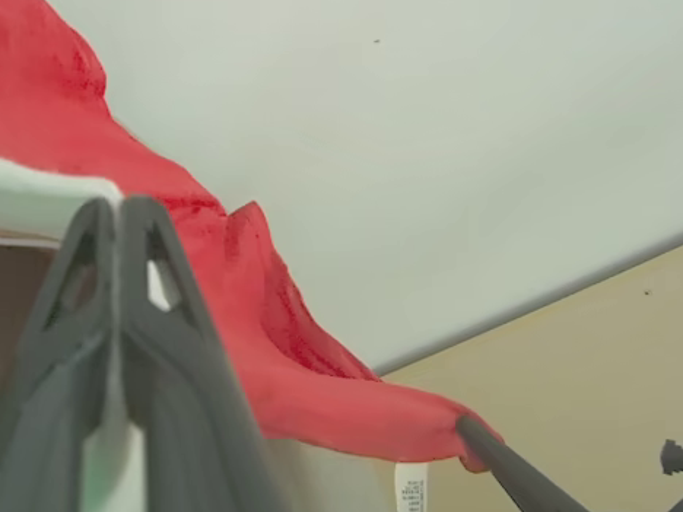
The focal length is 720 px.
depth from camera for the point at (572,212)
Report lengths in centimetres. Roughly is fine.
128 centimetres.
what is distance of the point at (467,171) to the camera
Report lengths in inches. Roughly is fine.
41 inches.
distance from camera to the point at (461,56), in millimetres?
861 millimetres.
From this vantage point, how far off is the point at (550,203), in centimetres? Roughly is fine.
123 centimetres.
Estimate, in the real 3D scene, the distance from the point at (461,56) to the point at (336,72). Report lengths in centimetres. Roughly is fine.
15 centimetres.
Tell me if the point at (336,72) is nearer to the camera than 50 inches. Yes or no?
Yes.
